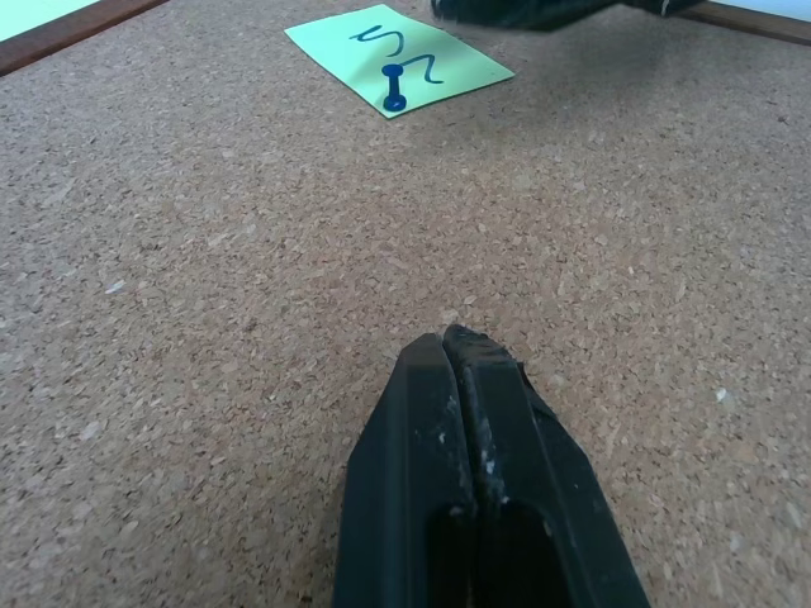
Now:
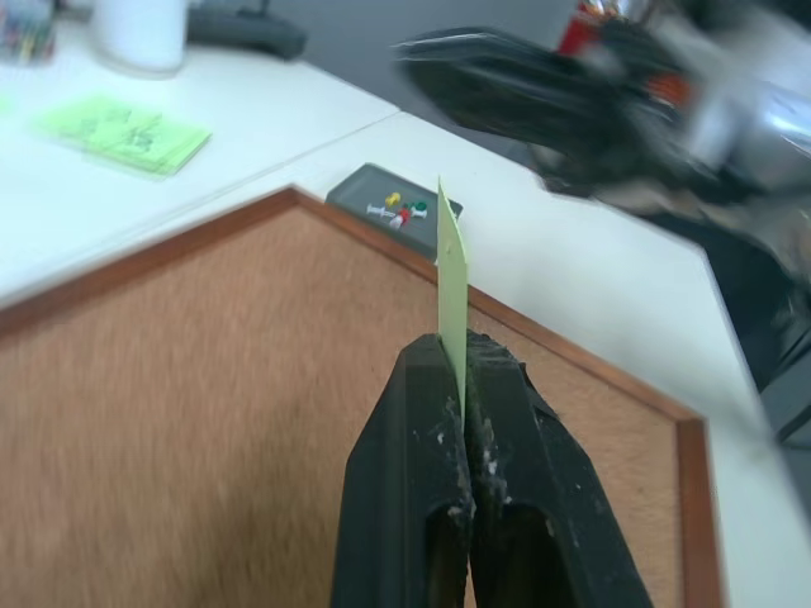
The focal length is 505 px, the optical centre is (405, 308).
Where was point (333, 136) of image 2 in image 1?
out of view
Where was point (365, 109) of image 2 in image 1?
out of view
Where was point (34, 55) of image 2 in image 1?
out of view
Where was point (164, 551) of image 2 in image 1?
[164, 211]
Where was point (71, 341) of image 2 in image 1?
[67, 73]
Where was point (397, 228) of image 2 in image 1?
out of view
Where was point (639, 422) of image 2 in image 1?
[790, 55]
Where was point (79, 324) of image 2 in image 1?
[73, 60]
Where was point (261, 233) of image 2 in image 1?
out of view
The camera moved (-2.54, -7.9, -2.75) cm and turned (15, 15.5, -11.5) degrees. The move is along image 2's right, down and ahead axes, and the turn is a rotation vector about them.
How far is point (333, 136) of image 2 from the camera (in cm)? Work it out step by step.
Match in image 1: out of view, so can't triangulate
Depth ≈ 47.4 cm
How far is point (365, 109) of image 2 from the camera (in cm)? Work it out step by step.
Match in image 1: out of view, so can't triangulate
Depth ≈ 57.6 cm
